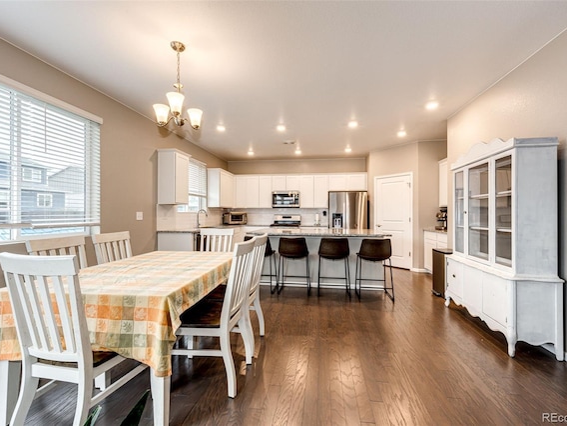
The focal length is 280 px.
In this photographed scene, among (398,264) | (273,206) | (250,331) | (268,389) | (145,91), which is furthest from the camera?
(273,206)

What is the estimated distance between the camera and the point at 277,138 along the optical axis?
516 centimetres

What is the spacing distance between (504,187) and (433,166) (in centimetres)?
298

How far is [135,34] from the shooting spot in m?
2.19

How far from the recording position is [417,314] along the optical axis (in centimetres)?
316

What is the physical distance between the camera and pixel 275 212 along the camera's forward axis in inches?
276

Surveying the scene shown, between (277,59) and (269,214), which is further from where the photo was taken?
(269,214)

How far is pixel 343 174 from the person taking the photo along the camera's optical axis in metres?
6.49

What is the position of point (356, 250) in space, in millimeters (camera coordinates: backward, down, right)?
(-4152, 565, 1111)

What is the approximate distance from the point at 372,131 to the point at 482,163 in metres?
2.23

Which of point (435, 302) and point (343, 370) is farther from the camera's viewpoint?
point (435, 302)

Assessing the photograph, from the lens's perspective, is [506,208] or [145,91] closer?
[506,208]

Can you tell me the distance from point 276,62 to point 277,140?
2.72 m

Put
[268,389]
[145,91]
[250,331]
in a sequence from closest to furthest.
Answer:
[268,389]
[250,331]
[145,91]

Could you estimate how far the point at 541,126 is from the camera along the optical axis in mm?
2394

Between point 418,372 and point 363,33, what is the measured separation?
2.61 meters

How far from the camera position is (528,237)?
2228mm

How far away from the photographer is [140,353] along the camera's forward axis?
4.39 feet

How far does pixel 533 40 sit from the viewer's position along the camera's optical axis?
225 centimetres

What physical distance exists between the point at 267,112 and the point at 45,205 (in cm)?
271

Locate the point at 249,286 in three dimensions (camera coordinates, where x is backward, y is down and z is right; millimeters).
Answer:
(-2125, 564, -263)

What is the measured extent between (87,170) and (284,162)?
15.0 feet

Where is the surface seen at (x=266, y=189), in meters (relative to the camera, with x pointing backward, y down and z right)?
(-6.81, -0.58, -0.43)
